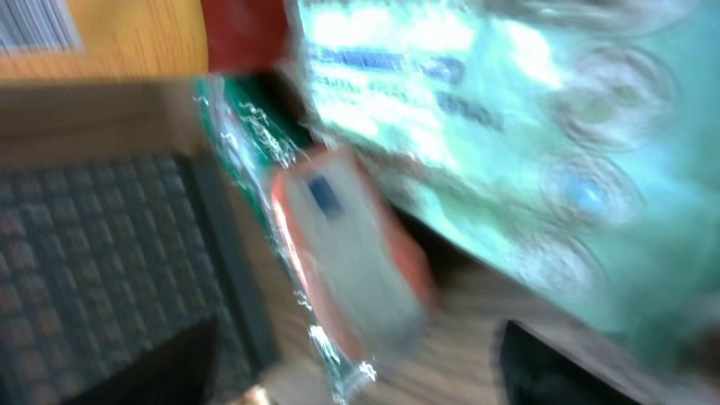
estimated 3D distance, the spot at (267, 142) to the spot at (497, 66):
6.4 in
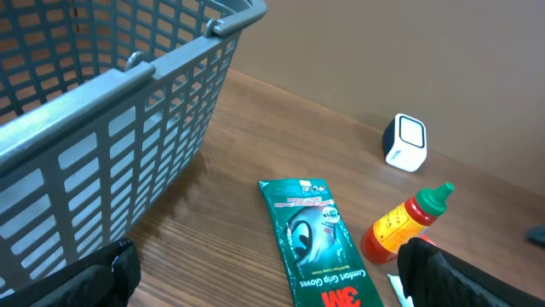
estimated 3D distance, the spot at (68, 217) to the spot at (391, 31):
27.3 in
